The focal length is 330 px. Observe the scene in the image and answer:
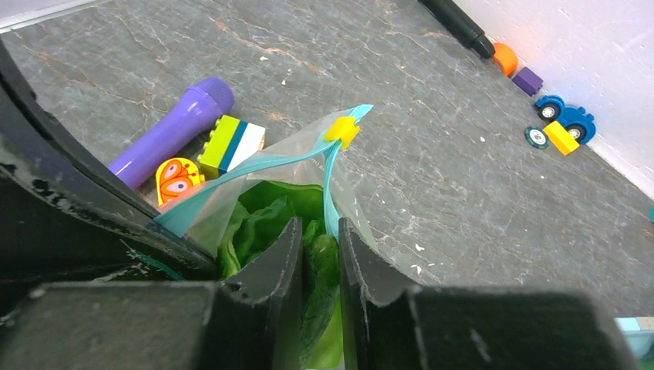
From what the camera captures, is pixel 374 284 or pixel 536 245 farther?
pixel 536 245

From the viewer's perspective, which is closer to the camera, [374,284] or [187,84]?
[374,284]

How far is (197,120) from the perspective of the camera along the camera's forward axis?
1.134 ft

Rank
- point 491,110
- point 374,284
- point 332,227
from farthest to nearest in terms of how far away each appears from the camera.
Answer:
point 491,110 > point 332,227 > point 374,284

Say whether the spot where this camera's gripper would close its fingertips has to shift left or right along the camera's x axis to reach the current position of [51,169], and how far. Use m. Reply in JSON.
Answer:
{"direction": "left", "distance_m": 0.055}

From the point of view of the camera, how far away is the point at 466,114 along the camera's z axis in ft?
1.592

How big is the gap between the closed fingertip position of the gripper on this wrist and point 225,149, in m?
0.224

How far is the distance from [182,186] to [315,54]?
27.3 centimetres

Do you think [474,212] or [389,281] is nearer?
[389,281]

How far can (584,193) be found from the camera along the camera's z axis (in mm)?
470

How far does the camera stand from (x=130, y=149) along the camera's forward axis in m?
0.321

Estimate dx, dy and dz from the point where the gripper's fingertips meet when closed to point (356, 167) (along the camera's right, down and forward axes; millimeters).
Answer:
(39, -39, 254)

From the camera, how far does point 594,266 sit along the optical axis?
417mm

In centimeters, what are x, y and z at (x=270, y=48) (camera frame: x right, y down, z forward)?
(-7.6, -18.9, 45.8)

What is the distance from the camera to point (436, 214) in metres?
0.400

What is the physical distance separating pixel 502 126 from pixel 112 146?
0.508 metres

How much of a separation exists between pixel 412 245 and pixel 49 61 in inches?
18.19

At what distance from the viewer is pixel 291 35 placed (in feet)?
1.568

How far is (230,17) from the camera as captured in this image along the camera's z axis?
46.8 centimetres

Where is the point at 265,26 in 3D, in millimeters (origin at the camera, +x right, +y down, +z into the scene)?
(-85, -228, 475)

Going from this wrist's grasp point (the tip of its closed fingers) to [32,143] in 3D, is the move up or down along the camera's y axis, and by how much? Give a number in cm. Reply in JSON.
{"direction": "up", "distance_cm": 2.5}

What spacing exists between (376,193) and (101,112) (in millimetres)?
321

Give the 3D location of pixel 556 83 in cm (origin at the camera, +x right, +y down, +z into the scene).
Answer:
(37.1, -16.5, 53.1)

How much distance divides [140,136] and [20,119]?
0.328 meters

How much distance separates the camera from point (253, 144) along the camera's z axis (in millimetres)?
352

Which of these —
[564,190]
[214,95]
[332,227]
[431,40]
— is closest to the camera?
[332,227]

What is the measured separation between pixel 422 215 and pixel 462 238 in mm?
54
